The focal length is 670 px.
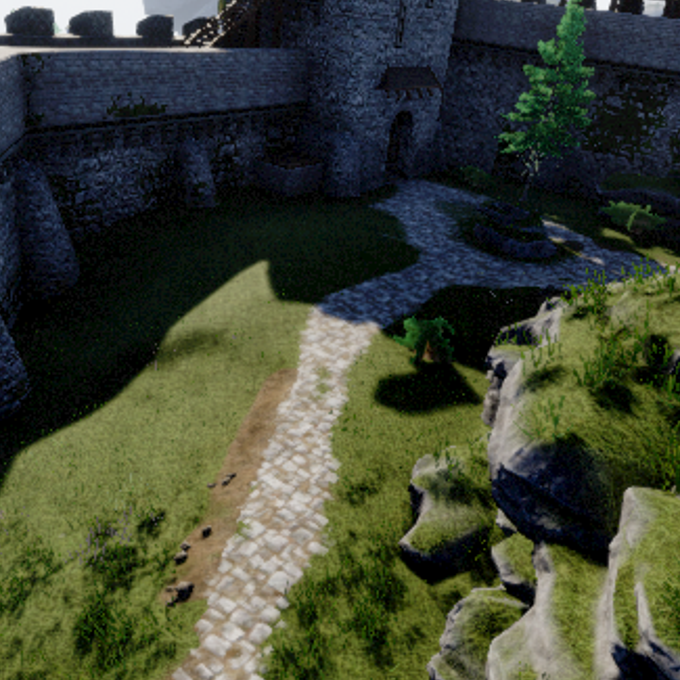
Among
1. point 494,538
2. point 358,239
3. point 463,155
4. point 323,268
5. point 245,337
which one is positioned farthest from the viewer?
point 463,155

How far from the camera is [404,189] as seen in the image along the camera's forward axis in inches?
1536

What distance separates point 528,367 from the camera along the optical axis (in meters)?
11.9

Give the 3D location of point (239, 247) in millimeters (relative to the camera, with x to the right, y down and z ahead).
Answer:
(-4200, -3829, 27880)

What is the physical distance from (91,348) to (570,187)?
3336cm

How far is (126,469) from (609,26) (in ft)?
123

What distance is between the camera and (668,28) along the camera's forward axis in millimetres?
37630

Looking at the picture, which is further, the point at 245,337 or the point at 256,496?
the point at 245,337

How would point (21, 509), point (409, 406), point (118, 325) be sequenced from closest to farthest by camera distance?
point (21, 509), point (409, 406), point (118, 325)

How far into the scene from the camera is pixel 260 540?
1300 cm

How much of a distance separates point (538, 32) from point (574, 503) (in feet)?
131

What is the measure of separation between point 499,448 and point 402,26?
31397 mm

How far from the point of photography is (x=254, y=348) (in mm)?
21133

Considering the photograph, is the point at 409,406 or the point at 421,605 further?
the point at 409,406

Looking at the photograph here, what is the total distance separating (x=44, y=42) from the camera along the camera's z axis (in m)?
27.5

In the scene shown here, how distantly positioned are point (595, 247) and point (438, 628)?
25.0m

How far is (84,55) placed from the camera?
2486cm

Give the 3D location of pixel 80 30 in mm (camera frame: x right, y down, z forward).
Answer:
(-11483, -13679, 29541)

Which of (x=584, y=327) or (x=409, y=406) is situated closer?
(x=584, y=327)

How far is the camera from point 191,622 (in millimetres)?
11301

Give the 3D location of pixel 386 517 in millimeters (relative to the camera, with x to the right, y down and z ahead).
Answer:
(950, 3702, 13908)

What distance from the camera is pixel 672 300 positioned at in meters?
12.0

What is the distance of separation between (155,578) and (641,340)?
965 centimetres
